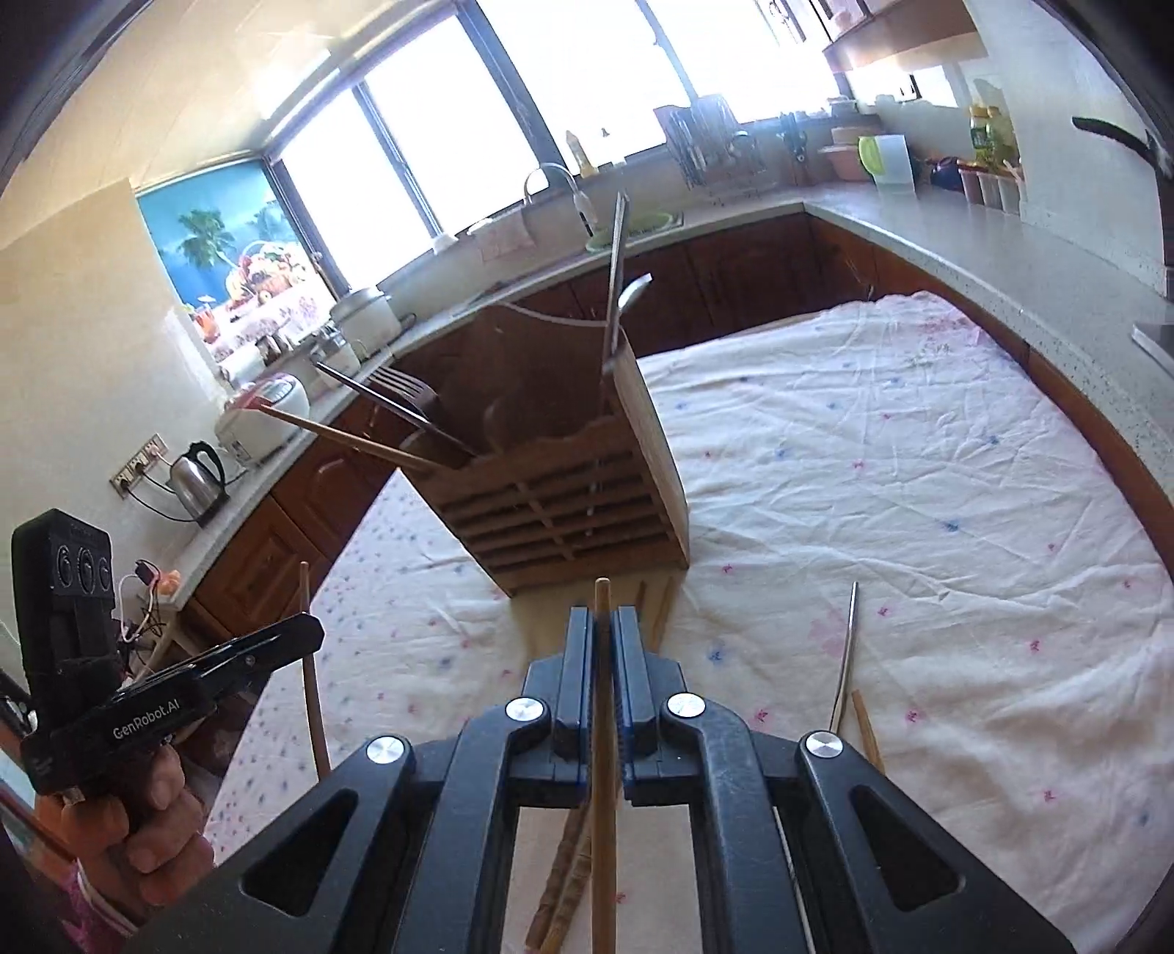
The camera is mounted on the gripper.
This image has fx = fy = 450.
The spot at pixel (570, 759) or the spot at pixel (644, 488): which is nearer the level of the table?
The spot at pixel (644, 488) is lower.

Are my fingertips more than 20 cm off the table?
Nope

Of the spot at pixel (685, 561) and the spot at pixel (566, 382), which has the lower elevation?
It's the spot at pixel (685, 561).

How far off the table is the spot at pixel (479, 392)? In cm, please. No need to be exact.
It's 13 cm up.

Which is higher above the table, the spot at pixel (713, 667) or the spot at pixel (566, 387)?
The spot at pixel (566, 387) is higher.

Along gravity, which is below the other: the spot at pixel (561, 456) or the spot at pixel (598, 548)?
It's the spot at pixel (598, 548).

